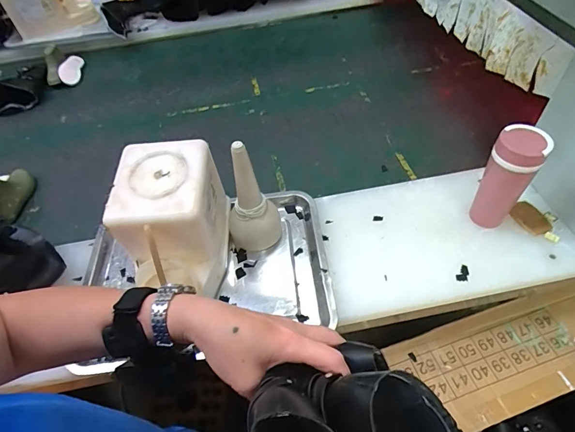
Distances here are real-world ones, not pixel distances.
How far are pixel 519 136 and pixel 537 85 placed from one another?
21.9 cm

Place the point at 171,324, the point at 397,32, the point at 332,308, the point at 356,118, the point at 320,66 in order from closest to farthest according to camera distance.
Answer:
the point at 171,324
the point at 332,308
the point at 356,118
the point at 320,66
the point at 397,32

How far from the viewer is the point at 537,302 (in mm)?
671

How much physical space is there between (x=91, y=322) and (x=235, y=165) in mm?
295

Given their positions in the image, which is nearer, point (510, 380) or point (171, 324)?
point (171, 324)

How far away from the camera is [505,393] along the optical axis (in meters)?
0.59

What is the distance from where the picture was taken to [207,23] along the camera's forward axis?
3.743 ft

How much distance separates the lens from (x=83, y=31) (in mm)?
1079

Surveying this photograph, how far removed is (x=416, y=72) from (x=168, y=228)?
2.789 ft

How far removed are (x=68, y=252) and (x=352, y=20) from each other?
108.4cm

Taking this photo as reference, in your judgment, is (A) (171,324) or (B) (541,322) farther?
(B) (541,322)

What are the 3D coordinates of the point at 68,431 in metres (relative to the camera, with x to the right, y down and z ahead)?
(-0.121, 0.119, 0.207)

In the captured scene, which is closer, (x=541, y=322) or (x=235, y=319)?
(x=235, y=319)

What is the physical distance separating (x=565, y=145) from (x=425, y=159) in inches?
10.23

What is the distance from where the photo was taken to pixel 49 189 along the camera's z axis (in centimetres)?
84.7

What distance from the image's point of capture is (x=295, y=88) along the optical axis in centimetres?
99.4

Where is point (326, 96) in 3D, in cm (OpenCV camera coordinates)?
(10.2, -31.3, 97.9)

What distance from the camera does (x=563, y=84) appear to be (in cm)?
58.7

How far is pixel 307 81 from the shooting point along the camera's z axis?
3.312 feet

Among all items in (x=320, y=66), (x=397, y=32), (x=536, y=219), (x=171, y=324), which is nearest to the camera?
(x=171, y=324)

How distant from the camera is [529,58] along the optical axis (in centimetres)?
66.2

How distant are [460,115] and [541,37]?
267 millimetres

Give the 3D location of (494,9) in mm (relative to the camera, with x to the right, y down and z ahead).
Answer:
(405, -402, 731)
